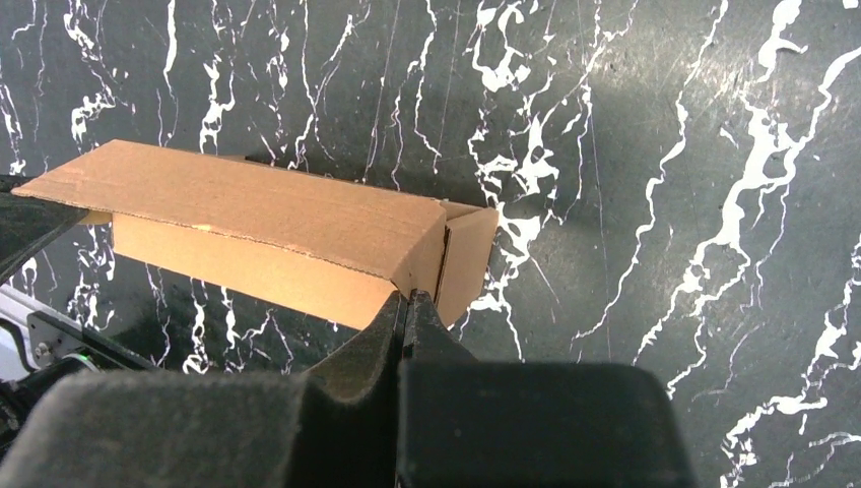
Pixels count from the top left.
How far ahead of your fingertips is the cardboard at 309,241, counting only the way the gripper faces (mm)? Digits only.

20

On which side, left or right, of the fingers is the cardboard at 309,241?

left

